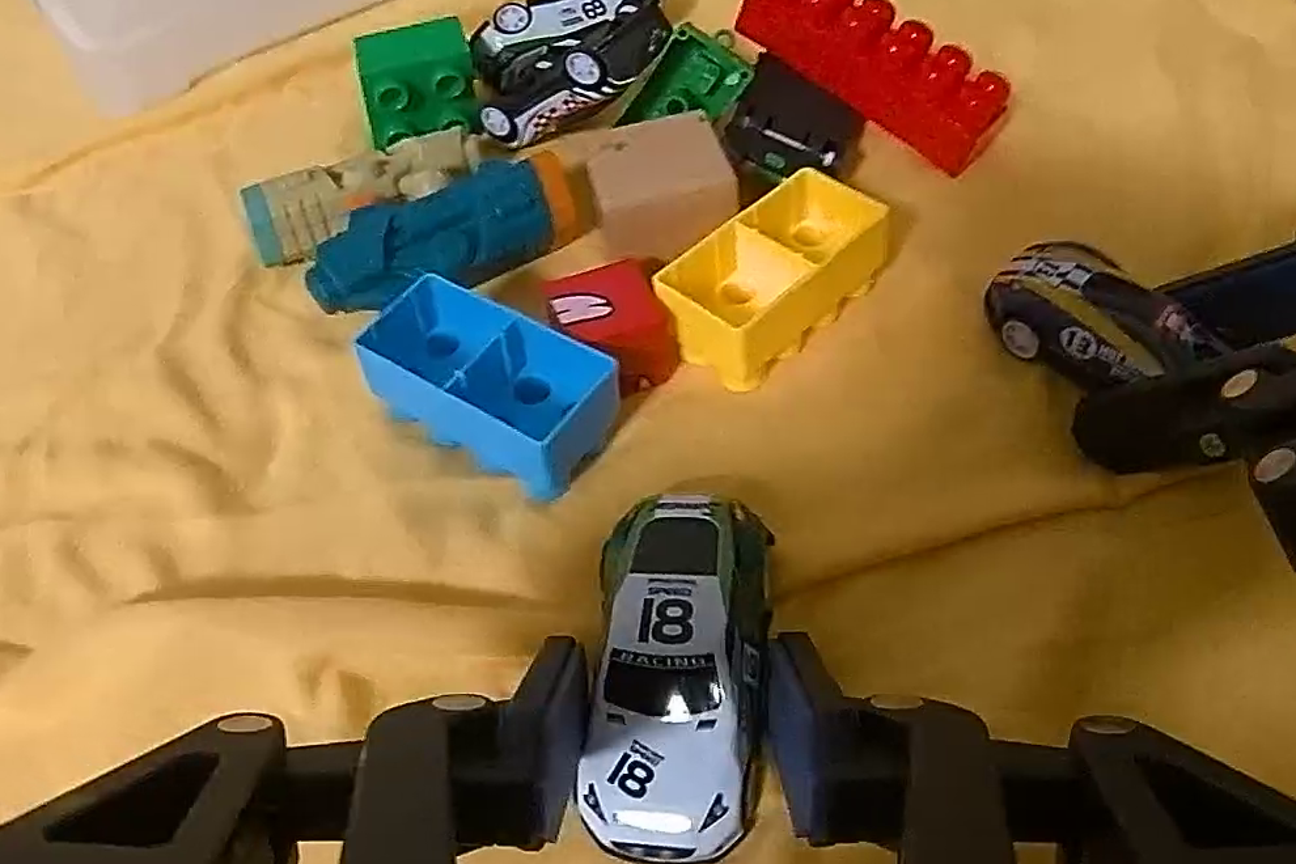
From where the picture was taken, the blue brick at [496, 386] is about 7.3 inches away.
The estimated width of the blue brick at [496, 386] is 1.1 inches.
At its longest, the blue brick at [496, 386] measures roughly 2.0 inches.
